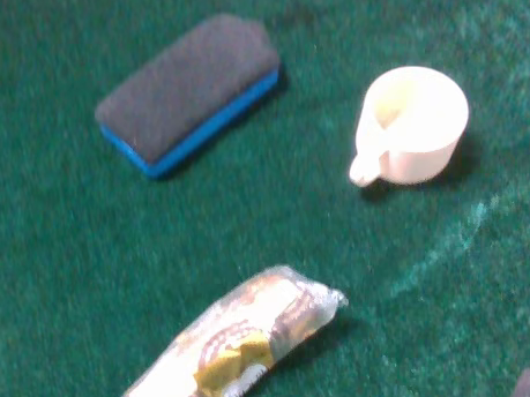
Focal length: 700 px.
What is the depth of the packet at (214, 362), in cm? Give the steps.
Physical size ~ 4.3 cm
Edges: (184, 330), (244, 393)
Size in the image = sqrt((244 - 184)**2 + (393 - 330)**2) = 87 px
Depth = focal length * physical size / size in the image = 700 * 4.3 / 87 = 34.6 cm
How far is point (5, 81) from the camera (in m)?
0.461
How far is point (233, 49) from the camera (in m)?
0.424
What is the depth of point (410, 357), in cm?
36.3
